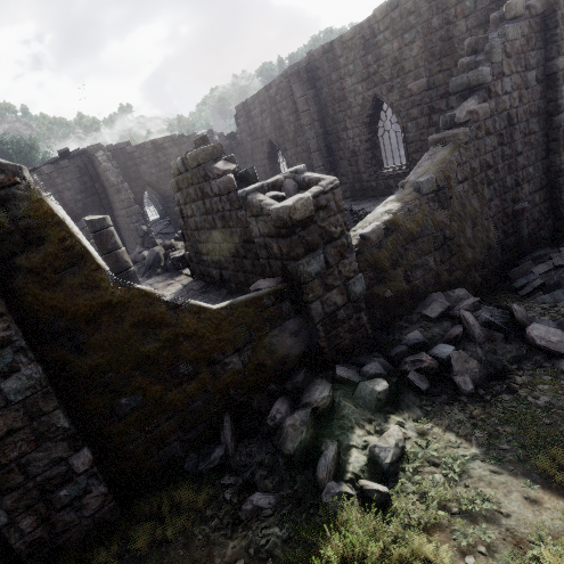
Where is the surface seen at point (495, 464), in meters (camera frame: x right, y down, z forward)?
(2.87, 2.48, 5.23)

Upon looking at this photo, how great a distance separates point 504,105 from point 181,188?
8.88 metres

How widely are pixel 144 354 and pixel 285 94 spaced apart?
18039 millimetres

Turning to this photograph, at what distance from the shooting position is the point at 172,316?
572 cm

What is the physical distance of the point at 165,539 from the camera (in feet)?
16.3

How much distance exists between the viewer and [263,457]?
19.2 feet

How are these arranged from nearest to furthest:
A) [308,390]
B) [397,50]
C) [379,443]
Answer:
1. [379,443]
2. [308,390]
3. [397,50]

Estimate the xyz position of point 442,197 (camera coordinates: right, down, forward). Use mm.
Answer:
(3829, -2035, 9194)

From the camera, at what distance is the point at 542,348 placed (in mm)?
7181

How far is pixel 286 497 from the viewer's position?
525 cm

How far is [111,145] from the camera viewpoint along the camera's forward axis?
873 inches

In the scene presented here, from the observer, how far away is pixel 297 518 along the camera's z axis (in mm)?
4960

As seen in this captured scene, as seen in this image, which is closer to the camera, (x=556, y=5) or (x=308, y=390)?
(x=308, y=390)

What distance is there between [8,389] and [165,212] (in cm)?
3174

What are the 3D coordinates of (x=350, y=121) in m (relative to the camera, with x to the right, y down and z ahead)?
(3.04, -7.34, 17.03)

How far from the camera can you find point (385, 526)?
14.1 feet

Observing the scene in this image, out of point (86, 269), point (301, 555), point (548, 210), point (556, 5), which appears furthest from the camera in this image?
point (548, 210)

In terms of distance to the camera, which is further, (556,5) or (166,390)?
(556,5)

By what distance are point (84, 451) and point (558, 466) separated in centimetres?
637

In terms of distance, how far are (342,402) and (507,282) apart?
6989mm

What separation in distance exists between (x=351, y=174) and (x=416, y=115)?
4.44 meters

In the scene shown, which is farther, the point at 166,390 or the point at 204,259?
the point at 204,259

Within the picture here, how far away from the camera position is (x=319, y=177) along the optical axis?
6969 mm
